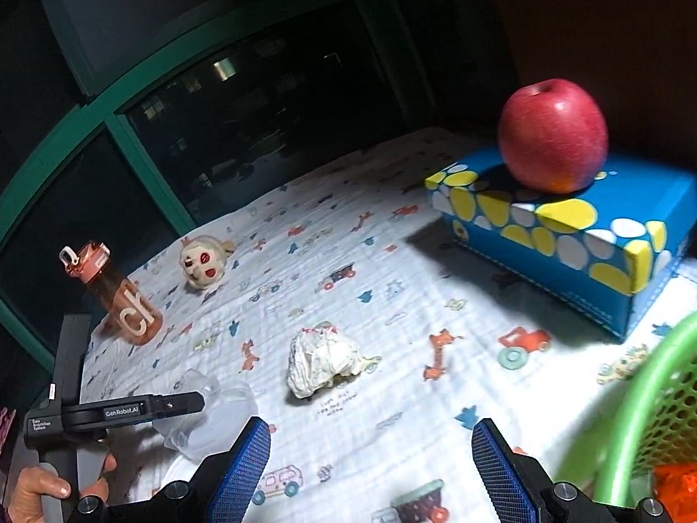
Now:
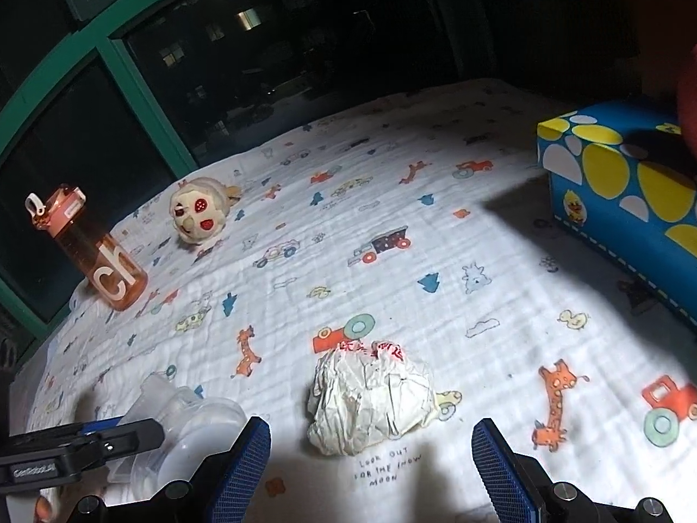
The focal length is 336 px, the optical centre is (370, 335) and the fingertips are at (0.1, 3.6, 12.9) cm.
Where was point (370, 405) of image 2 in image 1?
[318, 356]
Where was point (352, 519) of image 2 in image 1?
[316, 437]
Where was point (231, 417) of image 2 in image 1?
[241, 395]
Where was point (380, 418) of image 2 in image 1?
[324, 363]
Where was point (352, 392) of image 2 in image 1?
[308, 350]
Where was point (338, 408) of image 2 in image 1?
[302, 361]
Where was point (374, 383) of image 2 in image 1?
[320, 345]
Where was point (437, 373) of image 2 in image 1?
[367, 347]
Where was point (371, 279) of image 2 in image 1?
[329, 300]
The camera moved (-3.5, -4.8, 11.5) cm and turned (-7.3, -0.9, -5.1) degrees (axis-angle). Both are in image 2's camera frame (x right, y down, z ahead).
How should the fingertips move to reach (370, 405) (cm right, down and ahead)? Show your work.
In image 1: (318, 356)
Lens distortion: small
Without the rotation = (318, 356) rotated by (7.3, 0.9, 5.1) degrees = (324, 309)
Parallax in y = 309 - 405 = -96 px
Pixels from centre = 309 - 335 = -26 px
Depth = (focal length · move down - pixels from centre · move ahead) / parallax = (336 · (-4.8) - (-26) · 11.5) / (-96) = (-1612.8 - (-299)) / (-96) = -1313.8 / (-96) = 13.7 cm
Right of the camera = (x - centre x) · depth / focal length = (370 - 370) · 13.7 / 336 = 0.0 cm
Down from the camera = (y - centre y) · depth / focal length = (405 - 335) · 13.7 / 336 = 2.9 cm
From the fingertips = (right, down, depth) - fingertips = (0.0, 2.9, 13.7) - (0.1, 3.6, 12.9) = (-0.1, -0.7, 0.8) cm
Between the fingers? maybe
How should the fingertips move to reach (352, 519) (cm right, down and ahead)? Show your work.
In image 1: (316, 437)
Lens distortion: too large to triangulate
Estimated depth ≈ 15.0 cm
Right of the camera ≈ -0.9 cm
Down from the camera ≈ 9.2 cm
From the fingertips = (right, down, depth) - fingertips = (-0.9, 9.2, 15.0) - (0.1, 3.6, 12.9) = (-1.0, 5.6, 2.1) cm
Between the fingers? no
